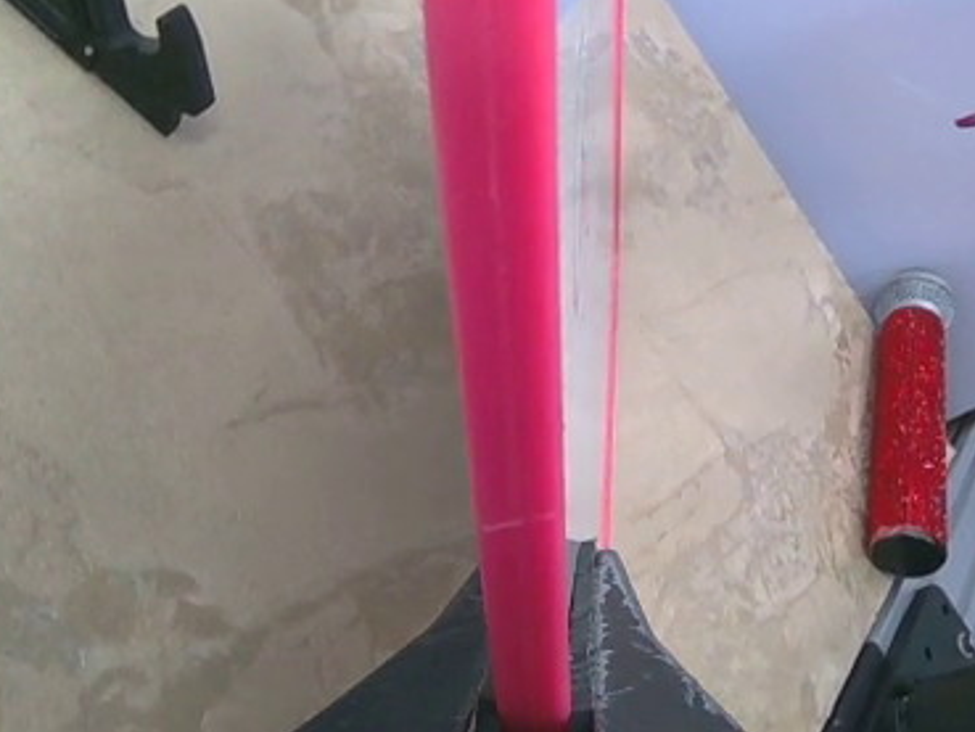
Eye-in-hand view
Give the depth of the red glittery tube relative to the camera.
(1) 0.307 m (2) 0.576 m
Answer: (2)
Measured side to side, is the red glittery tube larger than 0.097 m?
(1) No (2) Yes
Answer: (1)
